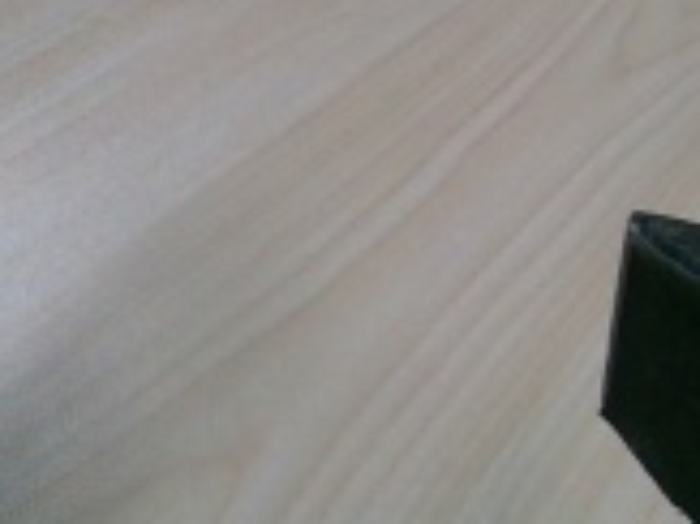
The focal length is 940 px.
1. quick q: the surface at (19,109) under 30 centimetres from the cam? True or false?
True
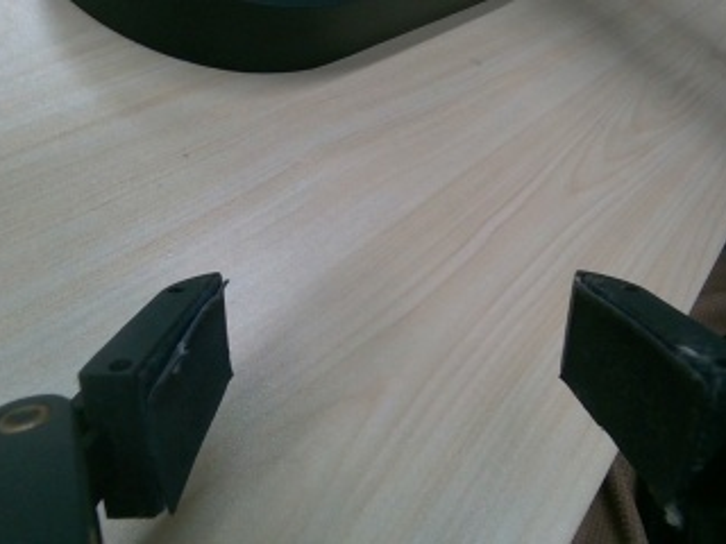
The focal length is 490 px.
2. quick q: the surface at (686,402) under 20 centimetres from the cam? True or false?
True
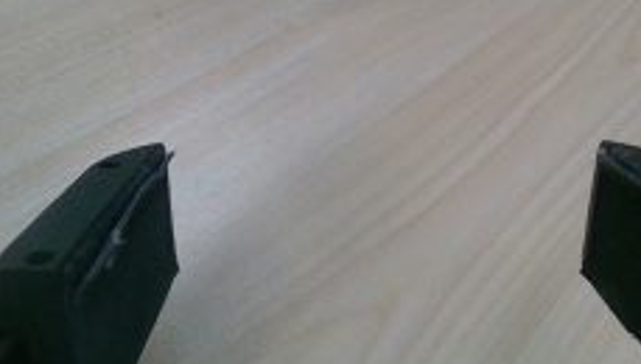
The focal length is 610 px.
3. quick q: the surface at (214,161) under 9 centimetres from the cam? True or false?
False
